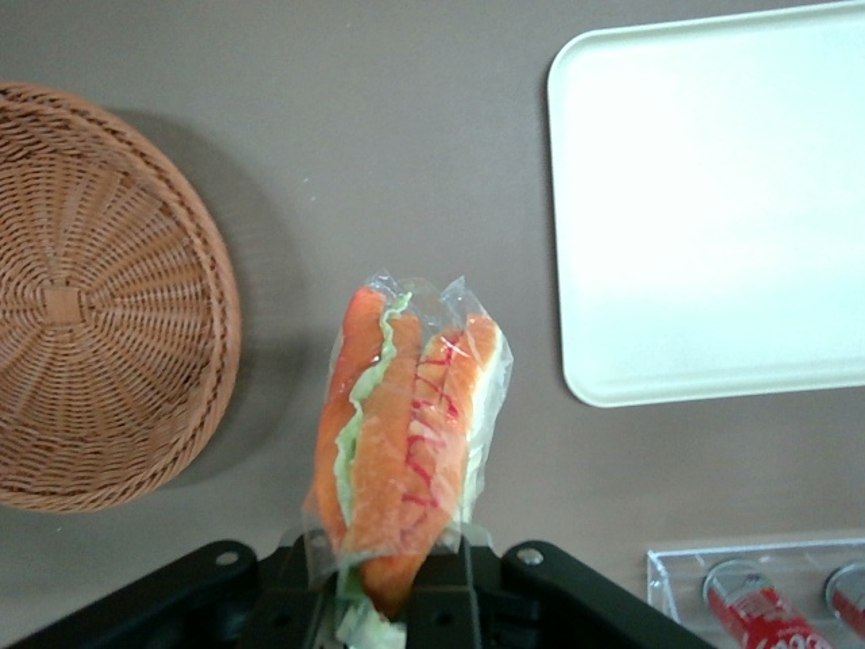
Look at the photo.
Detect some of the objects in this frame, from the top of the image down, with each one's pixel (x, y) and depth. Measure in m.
white tray: [708, 176], 0.375 m
brown wicker basket: [120, 319], 0.388 m
red soda can: [746, 603], 0.394 m

